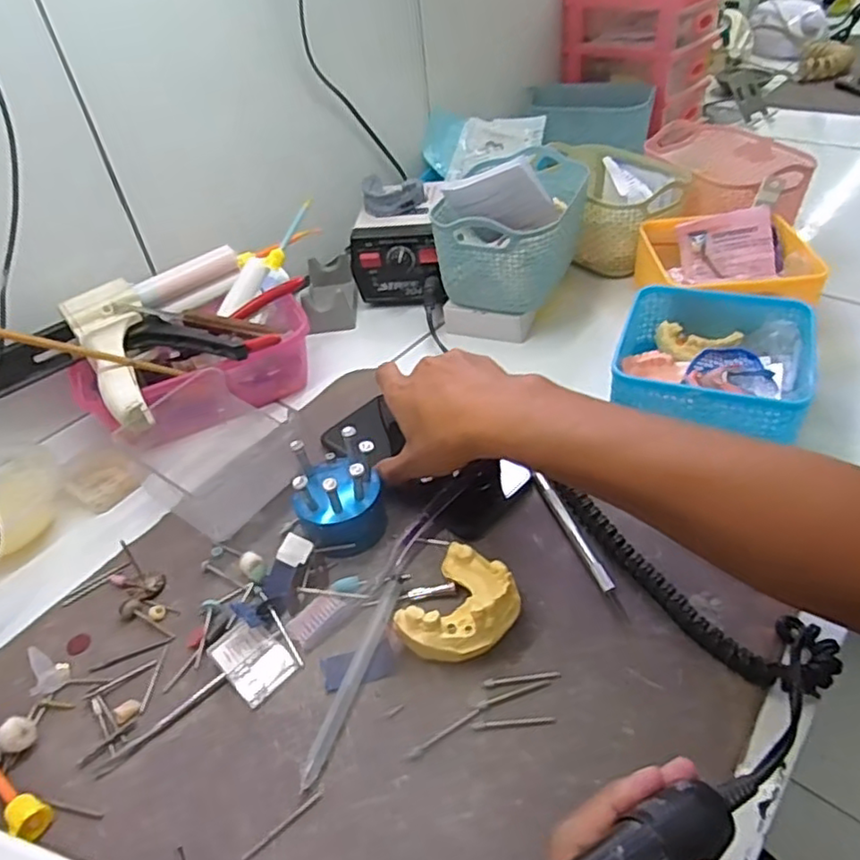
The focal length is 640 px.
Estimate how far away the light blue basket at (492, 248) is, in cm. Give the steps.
Endpoints: (526, 151), (525, 314)
Real span ≈ 15.8 cm
Span in pixels = sqrt((526 - 525)^2 + (314 - 151)^2) = 163 px
Depth = focal length * real span / span in pixels = 640 * 15.8 / 163 = 62.0 cm
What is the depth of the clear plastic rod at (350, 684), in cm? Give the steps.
Endpoints: (400, 578), (301, 793)
Real span ≈ 13.4 cm
Span in pixels = sqrt((400 - 301)^2 + (793 - 578)^2) = 237 px
Depth = focal length * real span / span in pixels = 640 * 13.4 / 237 = 36.2 cm
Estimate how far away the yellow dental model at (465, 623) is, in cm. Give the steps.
Endpoints: (501, 561), (421, 658)
Real span ≈ 7.3 cm
Span in pixels = sqrt((501 - 421)^2 + (658 - 561)^2) = 126 px
Depth = focal length * real span / span in pixels = 640 * 7.3 / 126 = 37.1 cm
